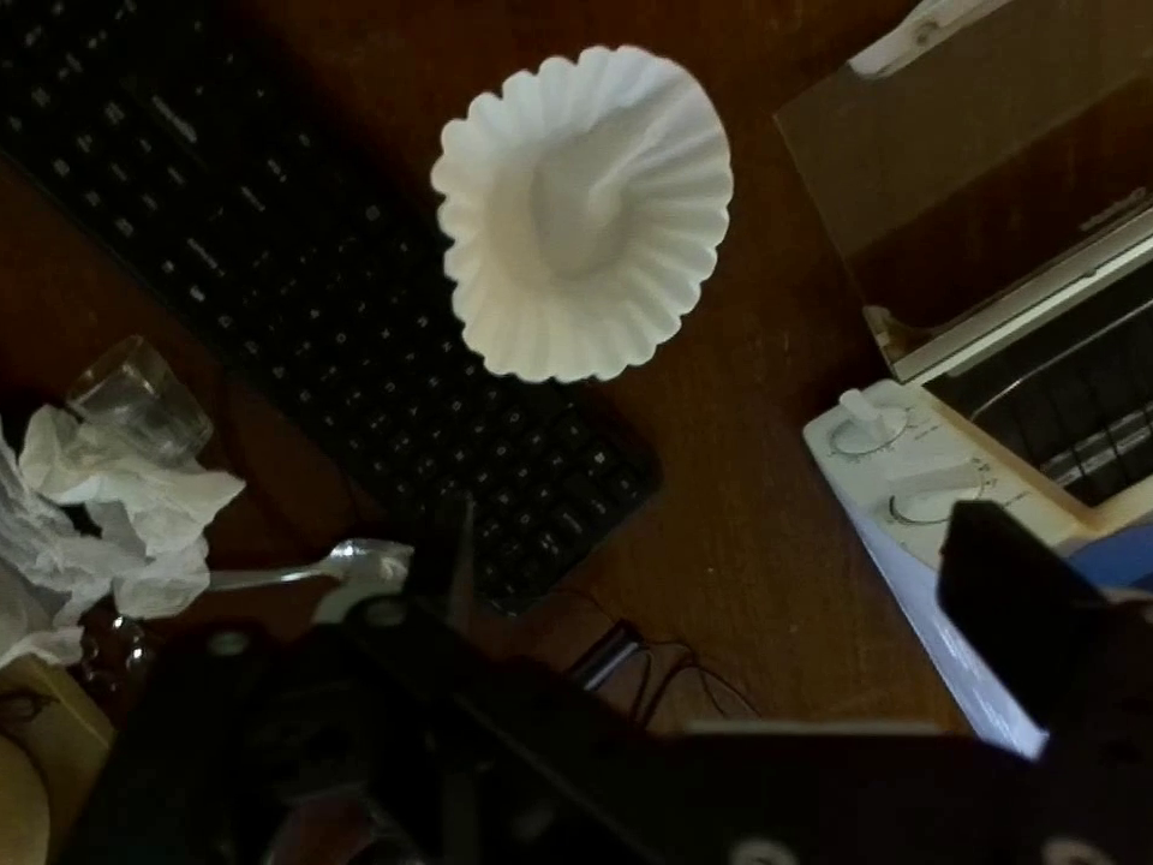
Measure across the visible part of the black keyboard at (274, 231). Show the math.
Real span ≈ 12.5 cm
Edge pixels: (186, 323), (350, 153)
Apparent span = √((350 - 186)² + (323 - 153)²) = 236 px
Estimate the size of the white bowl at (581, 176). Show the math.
Real span ≈ 16.0 cm
Edge pixels: (564, 58), (611, 376)
Apparent span = √((611 - 564)² + (376 - 58)²) = 321 px
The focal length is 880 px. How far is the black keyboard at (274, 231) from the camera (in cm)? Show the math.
Depth = focal length · real span / apparent span = 880 · 12.5 / 236 = 46.6 cm
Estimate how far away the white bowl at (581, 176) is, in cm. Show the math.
Depth = focal length · real span / apparent span = 880 · 16.0 / 321 = 43.9 cm
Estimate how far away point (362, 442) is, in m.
0.502
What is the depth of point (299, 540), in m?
0.546
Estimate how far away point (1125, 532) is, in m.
0.342
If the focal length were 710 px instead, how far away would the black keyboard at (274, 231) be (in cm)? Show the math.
Depth = focal length · real span / apparent span = 710 · 12.5 / 236 = 37.6 cm
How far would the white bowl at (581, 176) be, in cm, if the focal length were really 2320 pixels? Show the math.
Depth = focal length · real span / apparent span = 2320 · 16.0 / 321 = 115.6 cm
